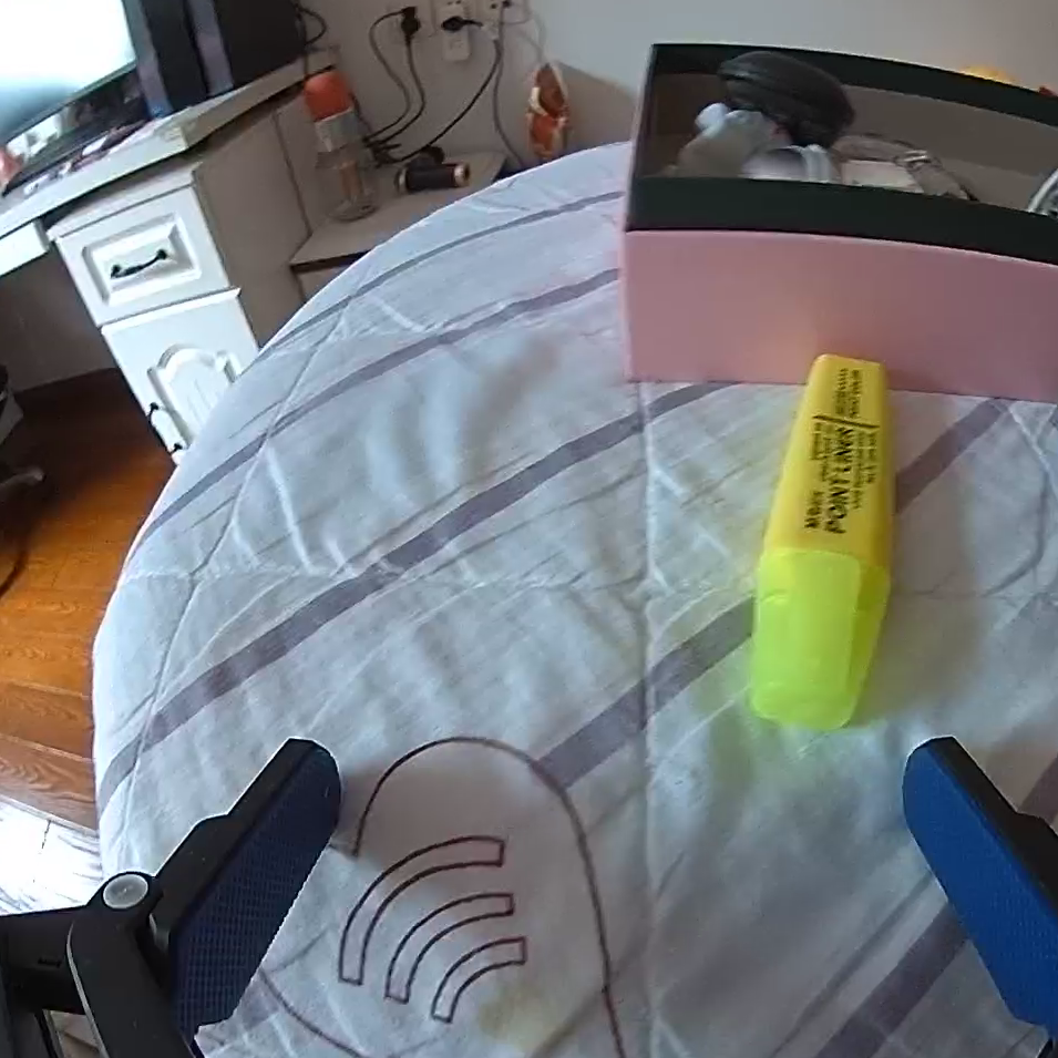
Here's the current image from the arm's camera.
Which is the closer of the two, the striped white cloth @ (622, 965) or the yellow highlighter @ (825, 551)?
striped white cloth
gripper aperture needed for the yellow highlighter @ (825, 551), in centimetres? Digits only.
2.5
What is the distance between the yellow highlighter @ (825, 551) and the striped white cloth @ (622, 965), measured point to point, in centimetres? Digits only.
8.0
